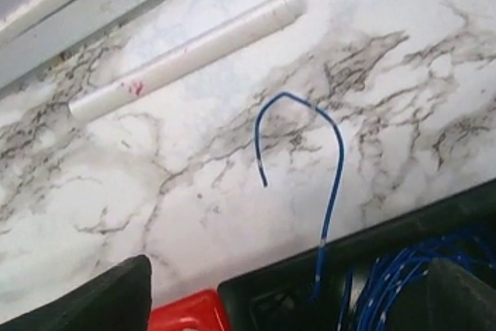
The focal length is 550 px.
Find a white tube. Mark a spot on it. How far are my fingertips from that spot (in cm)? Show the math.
Where the fingertips would meet: at (288, 271), depth ≈ 14.9 cm
White tube: at (282, 10), depth ≈ 24.9 cm
Forward = object depth - fingertip depth = 24.9 - 14.9 = 10.0 cm
Right of the fingertips ≈ -0.7 cm
Down from the fingertips ≈ -10.5 cm
Straight-line distance = √(forward² + right² + down²) = √(10.0² + (-0.7)² + (-10.5)²) = 14.5 cm
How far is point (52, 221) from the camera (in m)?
0.282
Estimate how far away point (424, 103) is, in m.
0.242
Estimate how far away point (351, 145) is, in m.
0.249
